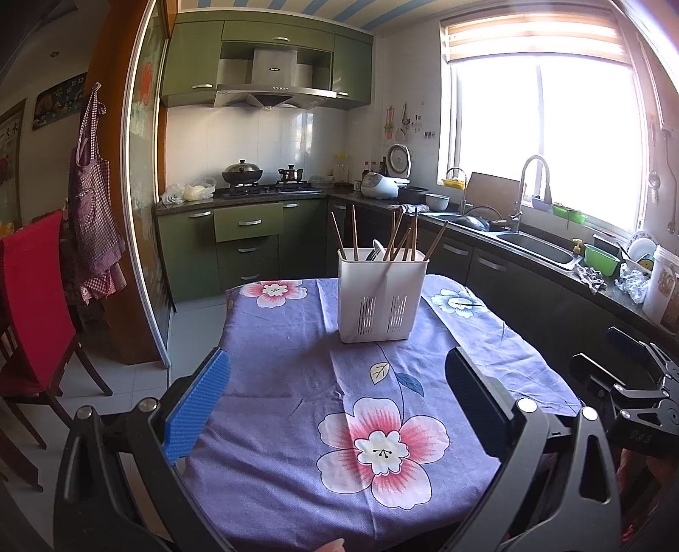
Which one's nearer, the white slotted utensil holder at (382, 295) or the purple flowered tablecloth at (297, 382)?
The purple flowered tablecloth.
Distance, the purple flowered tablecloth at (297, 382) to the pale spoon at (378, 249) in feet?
0.8 ft.
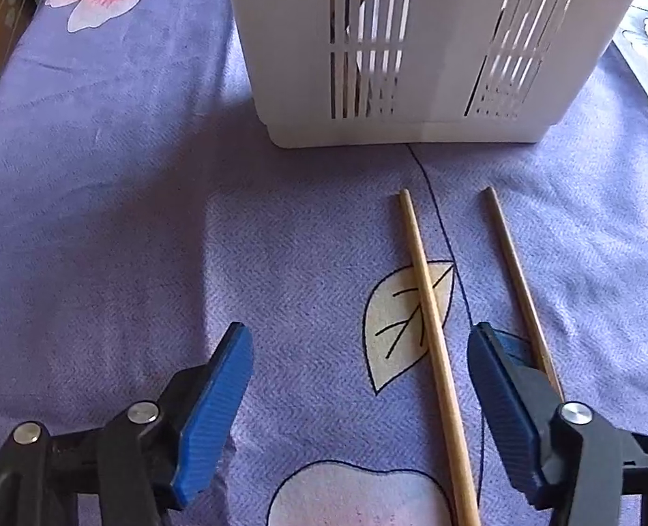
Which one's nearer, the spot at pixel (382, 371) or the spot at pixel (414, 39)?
The spot at pixel (414, 39).
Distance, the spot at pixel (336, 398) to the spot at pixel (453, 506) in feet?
0.2 ft.
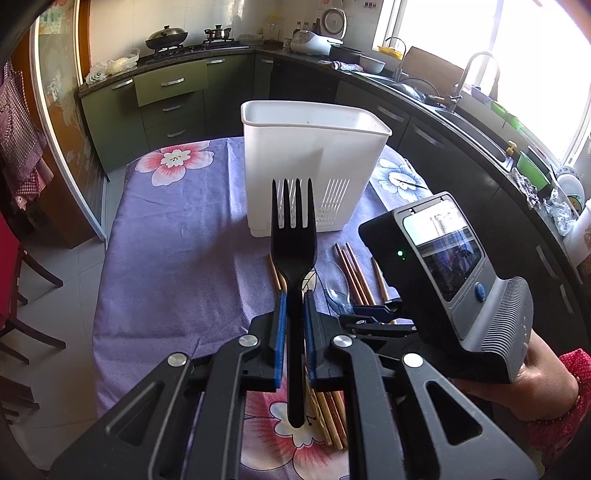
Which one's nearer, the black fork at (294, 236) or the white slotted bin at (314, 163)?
The black fork.
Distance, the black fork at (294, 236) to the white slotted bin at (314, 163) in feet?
0.3 ft.
